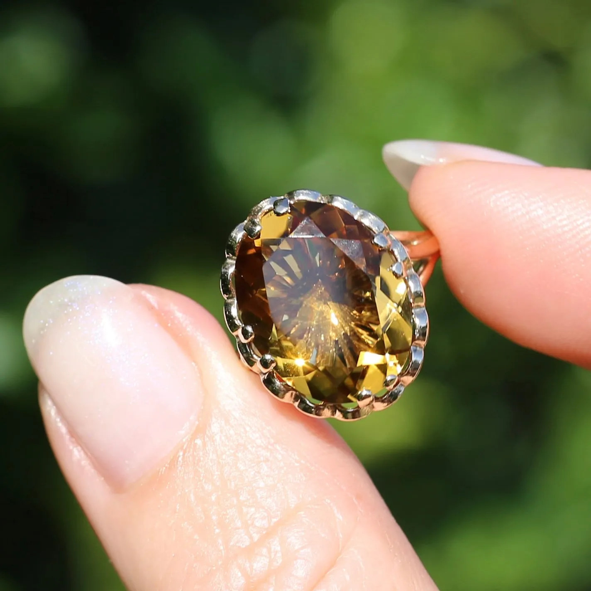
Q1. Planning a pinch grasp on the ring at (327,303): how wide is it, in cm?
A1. 1.7cm

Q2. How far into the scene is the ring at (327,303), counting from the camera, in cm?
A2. 7.5cm

